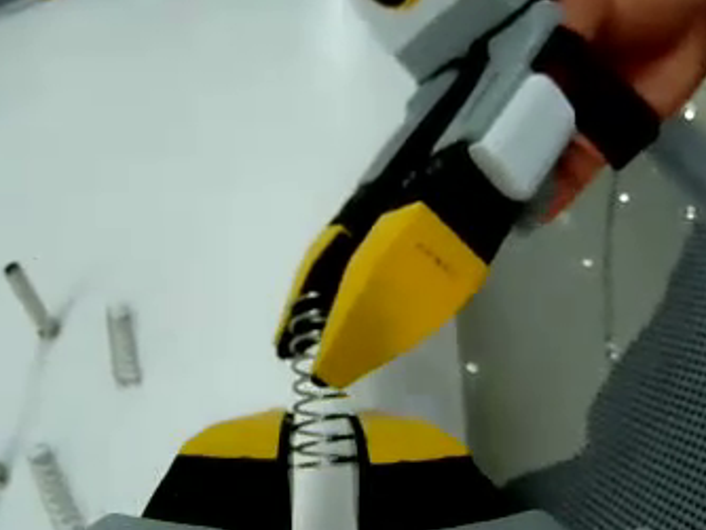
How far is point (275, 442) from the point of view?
3.63 inches

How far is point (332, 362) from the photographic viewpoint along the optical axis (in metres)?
0.11

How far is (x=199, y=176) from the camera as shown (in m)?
0.35

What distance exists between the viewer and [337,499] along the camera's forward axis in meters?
0.20

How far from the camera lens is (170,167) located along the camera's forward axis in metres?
0.36

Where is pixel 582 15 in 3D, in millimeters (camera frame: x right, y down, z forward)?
(87, -87, 131)

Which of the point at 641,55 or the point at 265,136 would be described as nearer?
the point at 641,55

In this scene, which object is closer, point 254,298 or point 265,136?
point 254,298

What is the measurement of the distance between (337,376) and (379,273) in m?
0.03

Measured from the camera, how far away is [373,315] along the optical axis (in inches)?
4.34

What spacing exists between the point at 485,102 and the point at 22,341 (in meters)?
0.28

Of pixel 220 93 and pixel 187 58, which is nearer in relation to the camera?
pixel 220 93

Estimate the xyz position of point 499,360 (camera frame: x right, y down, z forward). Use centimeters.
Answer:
(8.8, 5.9, 25.7)

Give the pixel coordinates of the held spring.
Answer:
[305,393]

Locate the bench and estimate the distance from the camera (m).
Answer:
[159, 108], 0.433 m

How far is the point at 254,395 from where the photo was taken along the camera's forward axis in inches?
9.02

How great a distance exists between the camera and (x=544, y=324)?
0.26 m

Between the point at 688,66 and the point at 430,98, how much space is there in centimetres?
12.2

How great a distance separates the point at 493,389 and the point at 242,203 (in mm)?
225
